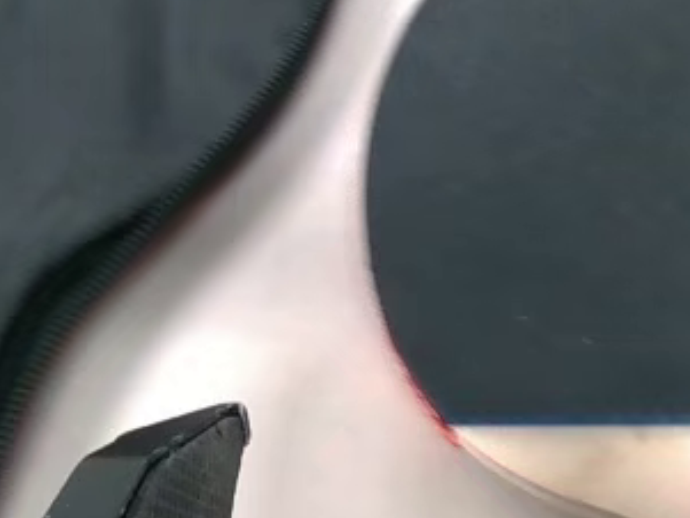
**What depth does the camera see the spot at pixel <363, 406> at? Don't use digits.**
Sixteen centimetres

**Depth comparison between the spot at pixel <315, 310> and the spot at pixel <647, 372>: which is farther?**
The spot at pixel <315, 310>

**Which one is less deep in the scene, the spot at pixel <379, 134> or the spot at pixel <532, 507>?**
The spot at pixel <532, 507>

